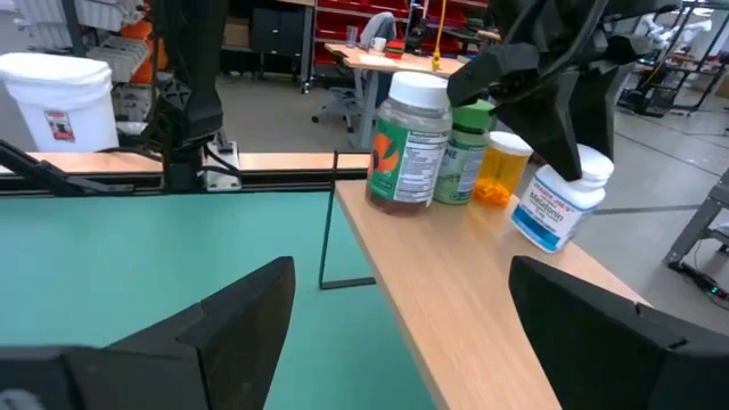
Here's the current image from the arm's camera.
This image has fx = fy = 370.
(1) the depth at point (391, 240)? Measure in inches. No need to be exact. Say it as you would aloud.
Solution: Twelve inches.
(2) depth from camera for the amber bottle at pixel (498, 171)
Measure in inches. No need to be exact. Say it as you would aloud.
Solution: Fourteen inches.
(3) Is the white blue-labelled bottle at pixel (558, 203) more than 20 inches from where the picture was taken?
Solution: Nope.
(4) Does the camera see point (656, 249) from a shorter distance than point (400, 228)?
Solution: Nope.
